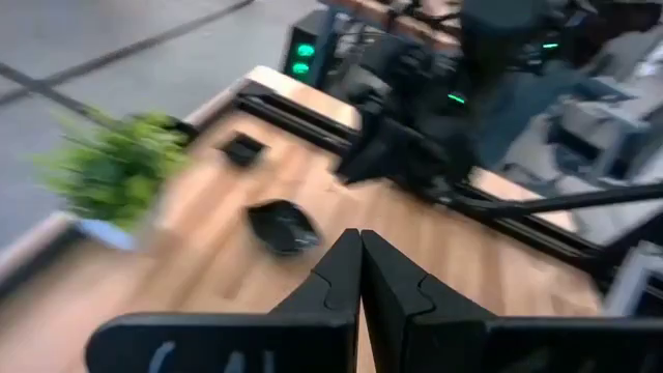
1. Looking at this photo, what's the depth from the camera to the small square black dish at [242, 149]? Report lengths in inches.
It's 21.4 inches away.
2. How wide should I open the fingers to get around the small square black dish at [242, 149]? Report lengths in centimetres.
roughly 5.3 centimetres
